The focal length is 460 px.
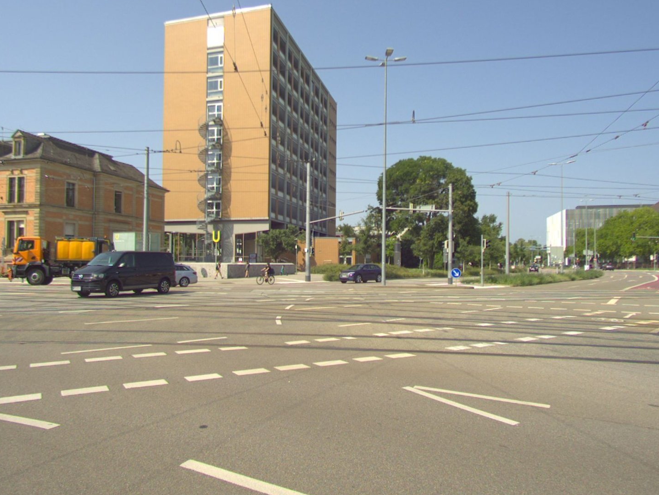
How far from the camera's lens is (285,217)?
7310 centimetres

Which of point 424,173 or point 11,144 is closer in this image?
point 11,144

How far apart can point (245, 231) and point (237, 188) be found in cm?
632

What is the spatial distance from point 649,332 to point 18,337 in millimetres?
13953

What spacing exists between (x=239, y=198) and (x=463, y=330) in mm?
59063

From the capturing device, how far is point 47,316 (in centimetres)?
1258

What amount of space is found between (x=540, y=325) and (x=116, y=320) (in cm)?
1099

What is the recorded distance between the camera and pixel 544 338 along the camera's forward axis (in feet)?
32.6

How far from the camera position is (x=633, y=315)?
580 inches

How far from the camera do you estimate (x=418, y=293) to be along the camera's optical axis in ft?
79.8

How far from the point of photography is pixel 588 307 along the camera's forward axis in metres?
17.1

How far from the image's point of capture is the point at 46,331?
9837mm

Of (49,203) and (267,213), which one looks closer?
(49,203)

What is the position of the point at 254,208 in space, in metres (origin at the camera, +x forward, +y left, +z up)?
(66.51, 11.12, 5.48)

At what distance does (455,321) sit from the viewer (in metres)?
12.8

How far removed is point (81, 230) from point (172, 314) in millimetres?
40044

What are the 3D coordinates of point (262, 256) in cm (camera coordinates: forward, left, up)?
(6954, 1026, -130)

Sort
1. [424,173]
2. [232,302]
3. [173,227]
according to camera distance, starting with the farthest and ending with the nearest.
[424,173] → [173,227] → [232,302]

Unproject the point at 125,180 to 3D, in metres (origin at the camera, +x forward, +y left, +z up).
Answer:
(51.92, 23.71, 7.54)

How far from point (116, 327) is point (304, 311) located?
223 inches

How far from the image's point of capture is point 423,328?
11121 mm

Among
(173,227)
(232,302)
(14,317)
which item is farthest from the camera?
(173,227)

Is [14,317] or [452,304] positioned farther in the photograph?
[452,304]
